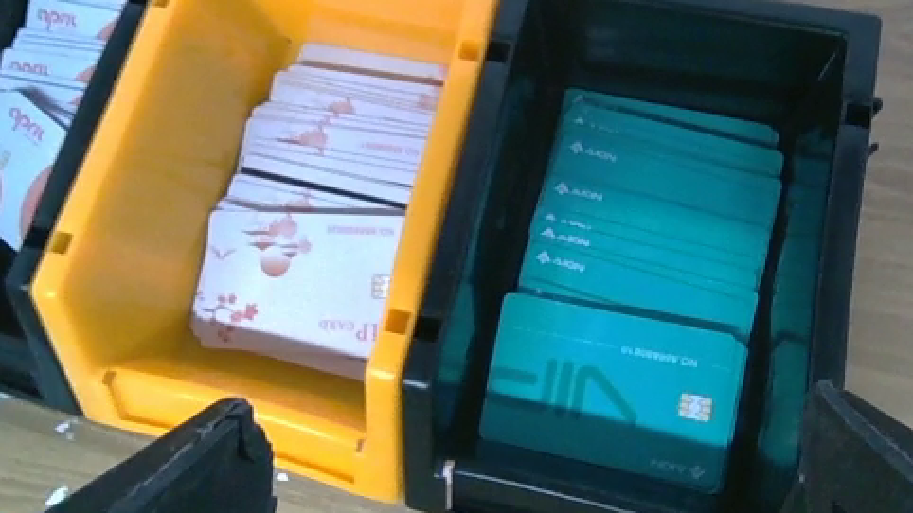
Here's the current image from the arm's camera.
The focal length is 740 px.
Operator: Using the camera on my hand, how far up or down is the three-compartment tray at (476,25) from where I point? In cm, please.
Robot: 1.1 centimetres up
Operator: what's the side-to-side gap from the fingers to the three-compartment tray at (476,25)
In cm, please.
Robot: 1.9 centimetres to the left
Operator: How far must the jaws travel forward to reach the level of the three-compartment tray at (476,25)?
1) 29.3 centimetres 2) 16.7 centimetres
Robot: 2
